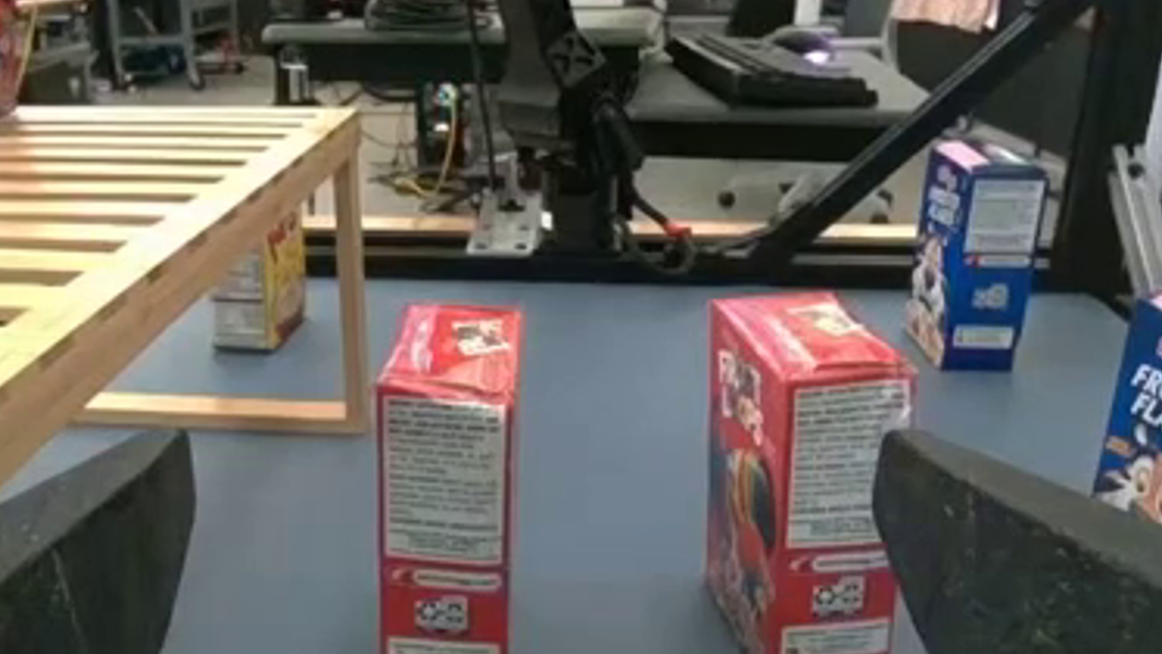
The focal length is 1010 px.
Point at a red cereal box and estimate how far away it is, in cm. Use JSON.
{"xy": [456, 359], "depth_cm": 31.6}
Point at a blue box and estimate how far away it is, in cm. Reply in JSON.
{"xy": [982, 182], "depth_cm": 55.8}
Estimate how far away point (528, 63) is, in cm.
69.8
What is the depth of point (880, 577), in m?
0.326
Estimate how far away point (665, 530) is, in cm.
43.9
